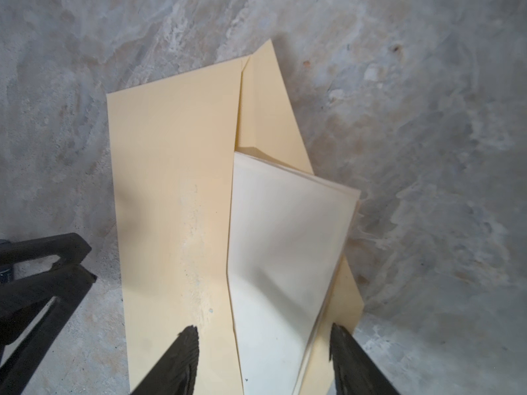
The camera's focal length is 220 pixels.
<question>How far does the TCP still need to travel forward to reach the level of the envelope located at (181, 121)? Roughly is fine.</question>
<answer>Only counting the approach direction, the envelope located at (181, 121) is forward of the fingertip plane by 0.08m.</answer>
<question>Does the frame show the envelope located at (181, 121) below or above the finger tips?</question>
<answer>In the frame, the envelope located at (181, 121) is above the finger tips.</answer>
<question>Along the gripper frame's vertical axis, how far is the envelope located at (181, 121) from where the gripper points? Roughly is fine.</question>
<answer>The up/down offset of the envelope located at (181, 121) from the tool axis, in gripper coordinates, is 0.07m up.</answer>
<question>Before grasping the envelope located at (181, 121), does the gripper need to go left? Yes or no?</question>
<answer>yes</answer>
